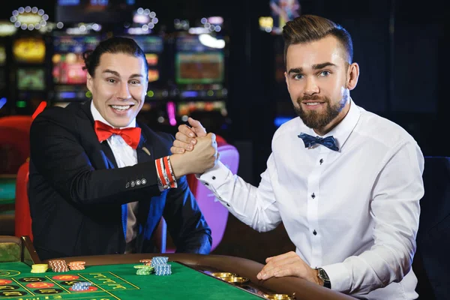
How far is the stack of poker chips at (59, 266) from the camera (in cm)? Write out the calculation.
Edges: (48, 265), (68, 265)
Real size ~ 5.3 cm
Size in the image = 68 - 48 = 20 px
Focal length ~ 700 px
Depth = focal length * real size / size in the image = 700 * 5.3 / 20 = 185.5 cm
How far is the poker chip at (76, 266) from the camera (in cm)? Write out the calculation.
Edges: (67, 265), (85, 265)
Real size ~ 5.0 cm
Size in the image = 85 - 67 = 18 px
Depth = focal length * real size / size in the image = 700 * 5.0 / 18 = 194.4 cm
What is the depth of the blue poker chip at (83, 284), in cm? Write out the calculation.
Edges: (72, 285), (92, 285)
Real size ~ 4.8 cm
Size in the image = 92 - 72 = 20 px
Depth = focal length * real size / size in the image = 700 * 4.8 / 20 = 168.0 cm
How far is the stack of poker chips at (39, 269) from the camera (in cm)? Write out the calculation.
Edges: (31, 268), (48, 268)
Real size ~ 4.6 cm
Size in the image = 48 - 31 = 17 px
Depth = focal length * real size / size in the image = 700 * 4.6 / 17 = 189.4 cm
